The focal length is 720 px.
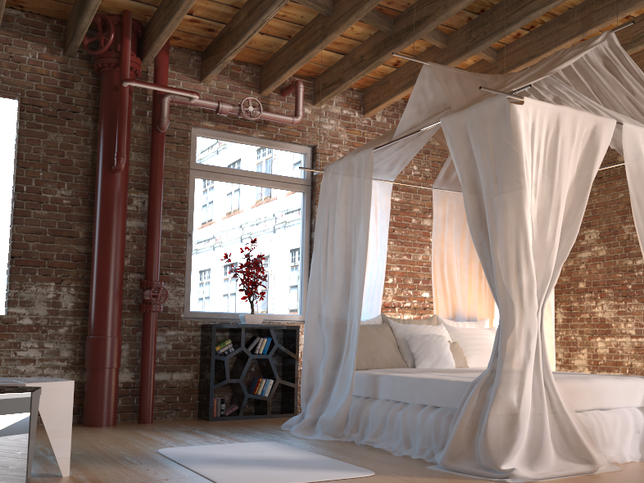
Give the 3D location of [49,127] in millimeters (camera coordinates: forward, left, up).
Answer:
(6261, 2249, 939)

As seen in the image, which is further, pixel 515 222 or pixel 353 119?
pixel 353 119

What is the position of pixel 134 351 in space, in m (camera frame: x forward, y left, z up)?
(6.36, 1.61, -0.96)

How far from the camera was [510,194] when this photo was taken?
13.0 ft

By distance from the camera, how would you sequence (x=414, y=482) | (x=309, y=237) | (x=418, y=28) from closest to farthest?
(x=414, y=482) < (x=418, y=28) < (x=309, y=237)

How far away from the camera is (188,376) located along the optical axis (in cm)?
656

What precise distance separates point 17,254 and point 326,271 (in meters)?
2.51

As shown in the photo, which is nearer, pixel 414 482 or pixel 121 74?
pixel 414 482

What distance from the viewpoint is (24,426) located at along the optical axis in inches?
118

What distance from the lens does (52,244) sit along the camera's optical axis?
20.2 ft

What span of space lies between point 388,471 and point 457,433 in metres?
0.43

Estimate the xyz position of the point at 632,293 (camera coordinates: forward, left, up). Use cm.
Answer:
(725, -323, -54)

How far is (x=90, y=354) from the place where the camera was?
5946 mm

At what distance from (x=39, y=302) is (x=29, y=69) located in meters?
1.92

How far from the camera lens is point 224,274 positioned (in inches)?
272

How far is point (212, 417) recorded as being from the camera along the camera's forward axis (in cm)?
631

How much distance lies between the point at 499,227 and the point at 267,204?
356 cm

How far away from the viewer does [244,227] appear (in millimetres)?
7065

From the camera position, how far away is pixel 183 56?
22.6 feet

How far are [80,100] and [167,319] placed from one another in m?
2.01

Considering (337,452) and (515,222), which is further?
(337,452)

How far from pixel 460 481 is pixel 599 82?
2.90 meters

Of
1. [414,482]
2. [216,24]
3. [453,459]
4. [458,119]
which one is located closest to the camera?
[414,482]
